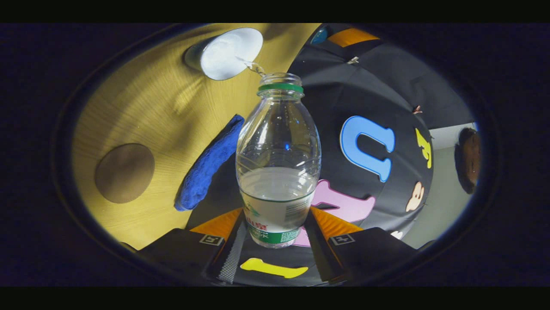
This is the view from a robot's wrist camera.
Input: Say which is nearer to the lens: the spot at [320, 219] or the spot at [249, 130].
Output: The spot at [249, 130]
Input: What distance separates the spot at [243, 154] from the camera? Give it in cm.
Output: 9.5 cm
Input: Camera-to-spot at [230, 230] range? Give it in cm.
Output: 10.0 cm
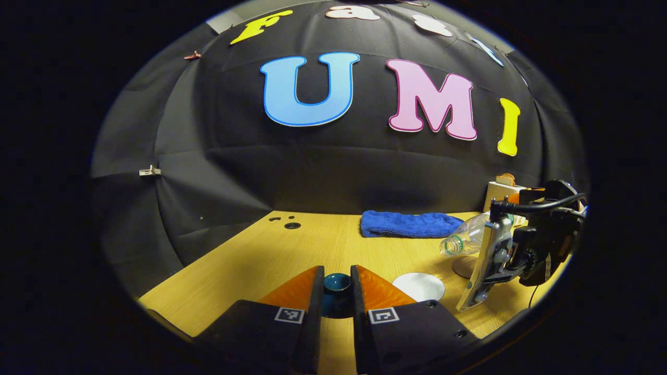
Input: Say which is nearer to the lens: the spot at [466, 151] or the spot at [433, 251].
Output: The spot at [433, 251]
Input: What distance separates the spot at [193, 169] from the camera? Give it in cm.
Output: 46.1 cm
Input: Camera-to-spot at [204, 174] range? Give it in cm.
Output: 49.3 cm
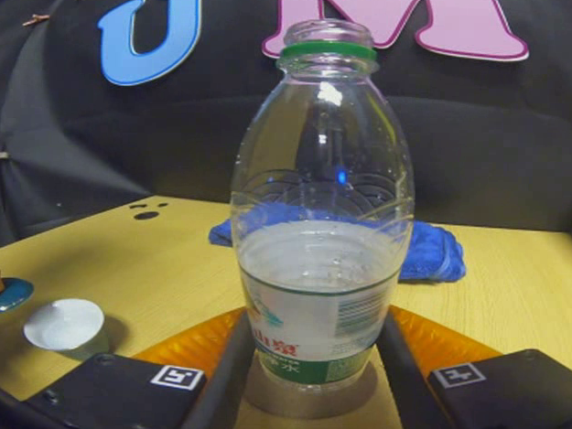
Input: Say which is nearer to the lens: the spot at [101, 40] or the spot at [324, 350].
Output: The spot at [324, 350]
Input: What distance separates the spot at [350, 111] from the camera? Give it in cm.
Output: 8.5 cm
Input: Camera-to-spot at [507, 369] range? Give it in cm.
Output: 6.3 cm
